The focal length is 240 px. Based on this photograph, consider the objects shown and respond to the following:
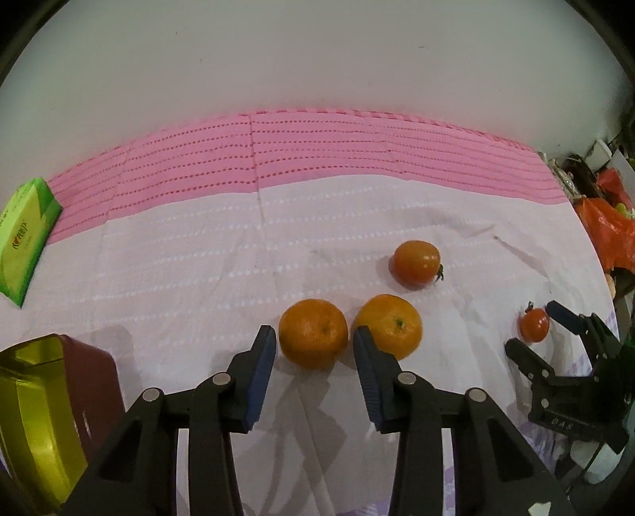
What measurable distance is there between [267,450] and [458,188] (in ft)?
0.971

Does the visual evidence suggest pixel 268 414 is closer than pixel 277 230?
Yes

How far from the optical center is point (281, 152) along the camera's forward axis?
0.216 metres

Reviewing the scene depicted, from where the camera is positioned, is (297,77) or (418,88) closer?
(297,77)

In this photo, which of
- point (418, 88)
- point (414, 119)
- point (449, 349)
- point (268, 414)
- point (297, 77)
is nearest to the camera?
point (268, 414)

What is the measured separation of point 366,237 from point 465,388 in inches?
5.29

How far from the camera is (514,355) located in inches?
5.34

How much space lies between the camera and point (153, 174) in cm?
19.5

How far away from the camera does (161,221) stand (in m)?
0.169

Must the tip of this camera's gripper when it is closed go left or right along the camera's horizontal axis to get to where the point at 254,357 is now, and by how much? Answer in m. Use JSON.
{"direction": "left", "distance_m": 0.024}

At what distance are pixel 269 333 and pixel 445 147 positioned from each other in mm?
315

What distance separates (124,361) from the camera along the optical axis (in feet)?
0.384

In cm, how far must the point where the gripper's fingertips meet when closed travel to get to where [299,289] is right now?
3.5

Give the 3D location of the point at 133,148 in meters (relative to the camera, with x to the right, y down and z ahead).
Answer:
(-0.226, -0.150, 0.211)

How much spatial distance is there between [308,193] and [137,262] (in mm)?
147

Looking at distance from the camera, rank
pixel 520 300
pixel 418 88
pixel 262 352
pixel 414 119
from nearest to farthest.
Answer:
pixel 262 352 < pixel 520 300 < pixel 418 88 < pixel 414 119

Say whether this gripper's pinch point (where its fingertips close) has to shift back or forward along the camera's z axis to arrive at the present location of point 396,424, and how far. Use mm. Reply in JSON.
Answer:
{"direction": "back", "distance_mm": 67}

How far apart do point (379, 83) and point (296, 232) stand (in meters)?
0.246

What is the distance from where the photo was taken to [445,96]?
0.261 meters

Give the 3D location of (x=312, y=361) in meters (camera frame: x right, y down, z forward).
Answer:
(-0.002, 0.045, 0.116)

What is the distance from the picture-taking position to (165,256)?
15.5 cm

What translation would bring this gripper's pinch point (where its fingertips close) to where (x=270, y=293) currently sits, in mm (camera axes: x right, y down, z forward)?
(-28, -20, 22)

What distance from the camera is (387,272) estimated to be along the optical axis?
169mm

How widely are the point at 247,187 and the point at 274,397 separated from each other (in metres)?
0.161

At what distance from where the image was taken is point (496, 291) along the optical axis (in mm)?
168

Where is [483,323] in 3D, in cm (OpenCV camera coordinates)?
(12.9, 4.2, 15.3)

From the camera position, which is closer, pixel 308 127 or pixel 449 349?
pixel 449 349
